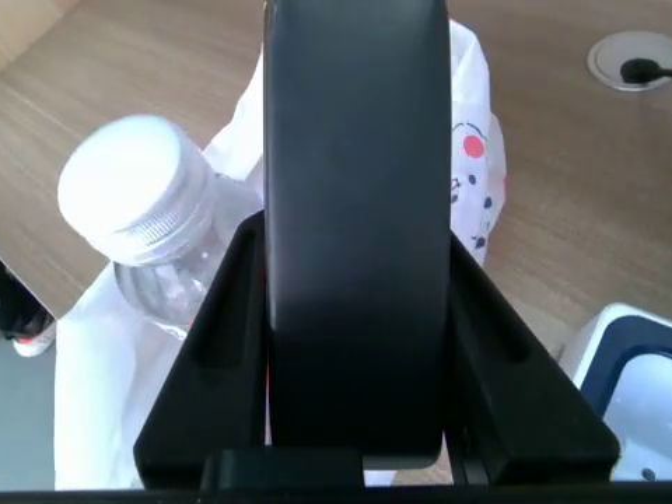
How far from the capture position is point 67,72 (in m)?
0.487

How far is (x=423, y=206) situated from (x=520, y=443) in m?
0.039

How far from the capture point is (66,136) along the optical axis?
432mm

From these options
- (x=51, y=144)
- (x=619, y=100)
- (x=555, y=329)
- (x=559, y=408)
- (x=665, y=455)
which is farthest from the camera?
(x=51, y=144)

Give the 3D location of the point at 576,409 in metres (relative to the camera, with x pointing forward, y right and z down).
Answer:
(0.073, 0.036, 0.024)

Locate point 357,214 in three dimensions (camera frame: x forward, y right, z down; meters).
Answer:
(0.079, 0.004, -0.006)

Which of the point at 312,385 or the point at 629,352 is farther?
the point at 629,352

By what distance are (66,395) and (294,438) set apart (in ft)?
0.583

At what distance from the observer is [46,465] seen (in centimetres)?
101.9

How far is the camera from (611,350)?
19.4 cm

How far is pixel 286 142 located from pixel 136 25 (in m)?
0.541

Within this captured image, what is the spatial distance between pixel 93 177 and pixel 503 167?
234 millimetres

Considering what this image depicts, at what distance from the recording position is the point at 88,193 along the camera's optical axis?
112mm

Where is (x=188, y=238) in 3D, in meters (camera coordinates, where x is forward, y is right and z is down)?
(0.124, -0.041, -0.004)

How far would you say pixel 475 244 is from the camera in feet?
0.692

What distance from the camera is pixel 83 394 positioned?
216 millimetres

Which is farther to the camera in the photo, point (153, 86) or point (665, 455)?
point (153, 86)

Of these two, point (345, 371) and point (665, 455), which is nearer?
point (345, 371)

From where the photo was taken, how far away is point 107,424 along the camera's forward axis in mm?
213

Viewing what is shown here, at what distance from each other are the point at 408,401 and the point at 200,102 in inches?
15.65

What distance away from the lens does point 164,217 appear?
4.50 inches

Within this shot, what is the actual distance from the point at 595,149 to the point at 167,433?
0.336 metres

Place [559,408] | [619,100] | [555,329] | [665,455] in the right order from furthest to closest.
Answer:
[619,100] > [555,329] > [665,455] > [559,408]
